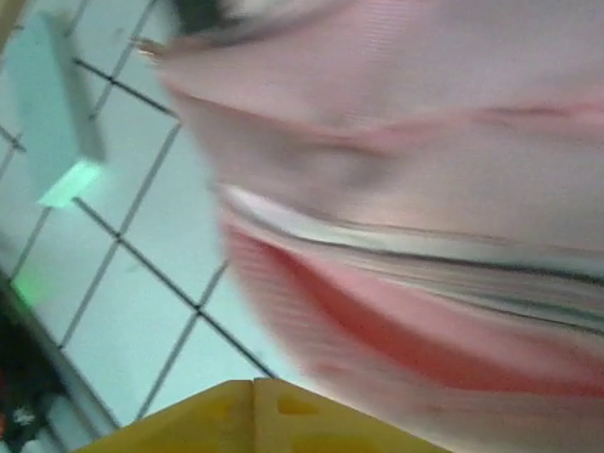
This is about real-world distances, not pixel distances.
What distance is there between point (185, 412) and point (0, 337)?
436 millimetres

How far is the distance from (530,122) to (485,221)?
4.1 centimetres

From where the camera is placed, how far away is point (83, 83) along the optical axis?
0.48 m

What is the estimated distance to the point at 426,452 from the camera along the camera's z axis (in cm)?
7.0

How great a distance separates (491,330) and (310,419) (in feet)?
0.53

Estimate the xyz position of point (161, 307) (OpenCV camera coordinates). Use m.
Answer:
(-0.095, 0.054, 0.376)

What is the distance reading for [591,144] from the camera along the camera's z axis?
210 mm

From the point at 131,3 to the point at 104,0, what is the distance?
0.138ft

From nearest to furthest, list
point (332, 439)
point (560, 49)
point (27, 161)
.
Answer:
1. point (332, 439)
2. point (560, 49)
3. point (27, 161)

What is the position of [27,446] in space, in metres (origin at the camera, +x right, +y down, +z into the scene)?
(-0.209, 0.169, 0.417)

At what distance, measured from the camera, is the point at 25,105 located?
0.48m

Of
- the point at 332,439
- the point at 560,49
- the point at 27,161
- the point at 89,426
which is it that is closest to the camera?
the point at 332,439

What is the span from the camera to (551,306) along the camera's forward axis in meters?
0.21

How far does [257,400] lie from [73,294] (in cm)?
38.5

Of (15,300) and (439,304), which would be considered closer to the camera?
(439,304)

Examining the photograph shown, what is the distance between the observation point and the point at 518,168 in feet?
0.72

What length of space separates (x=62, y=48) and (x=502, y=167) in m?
0.42

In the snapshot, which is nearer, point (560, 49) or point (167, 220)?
point (560, 49)

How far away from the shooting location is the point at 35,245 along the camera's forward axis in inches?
18.40

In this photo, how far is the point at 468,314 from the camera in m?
0.23

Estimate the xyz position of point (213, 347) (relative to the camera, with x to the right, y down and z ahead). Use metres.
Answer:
(-0.055, 0.074, 0.347)

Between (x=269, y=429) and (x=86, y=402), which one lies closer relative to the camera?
(x=269, y=429)

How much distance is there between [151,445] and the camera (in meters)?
0.07
